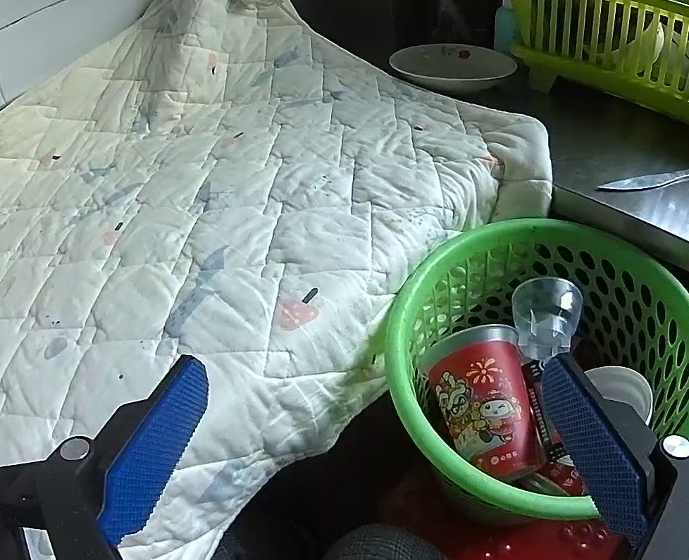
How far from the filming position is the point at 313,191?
14.64 inches

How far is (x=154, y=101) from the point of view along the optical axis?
52.1cm

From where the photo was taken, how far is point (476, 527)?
408 mm

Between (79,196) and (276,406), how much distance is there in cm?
35.4

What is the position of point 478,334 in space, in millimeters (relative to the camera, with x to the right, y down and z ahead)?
(104, 44, 326)

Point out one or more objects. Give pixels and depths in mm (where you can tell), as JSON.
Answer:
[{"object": "round green perforated plastic basket", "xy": [676, 317], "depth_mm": 291}, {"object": "quilted cream blanket", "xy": [204, 197], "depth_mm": 392}, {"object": "white lid", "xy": [627, 391]}, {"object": "clear plastic cup", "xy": [546, 317]}, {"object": "red printed paper cup", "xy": [482, 412], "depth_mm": 295}]

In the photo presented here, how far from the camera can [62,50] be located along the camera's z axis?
465 millimetres

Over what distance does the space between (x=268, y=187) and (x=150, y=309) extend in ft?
0.528

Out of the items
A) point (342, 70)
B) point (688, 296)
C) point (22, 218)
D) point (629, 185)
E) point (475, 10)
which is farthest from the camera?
point (475, 10)

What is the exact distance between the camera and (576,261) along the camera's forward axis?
14.84 inches

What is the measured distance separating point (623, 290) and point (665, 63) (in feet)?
0.973

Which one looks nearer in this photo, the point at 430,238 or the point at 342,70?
the point at 430,238

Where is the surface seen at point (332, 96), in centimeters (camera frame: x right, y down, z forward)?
(-1.7, -23.3, 52.0)

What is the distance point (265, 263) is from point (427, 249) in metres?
0.129

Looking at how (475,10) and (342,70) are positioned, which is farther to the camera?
(475,10)

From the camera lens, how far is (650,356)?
0.326 meters

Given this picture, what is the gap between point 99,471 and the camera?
0.068m

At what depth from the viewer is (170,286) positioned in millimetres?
311
